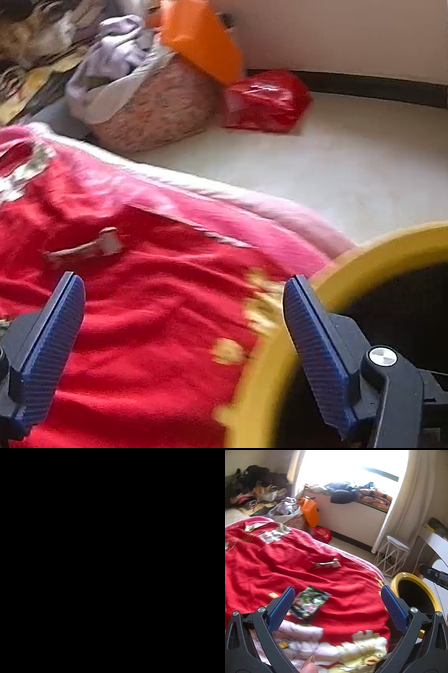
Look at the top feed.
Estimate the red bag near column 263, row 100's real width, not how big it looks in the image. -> 0.35 m.
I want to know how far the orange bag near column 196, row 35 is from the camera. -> 1.40 m.
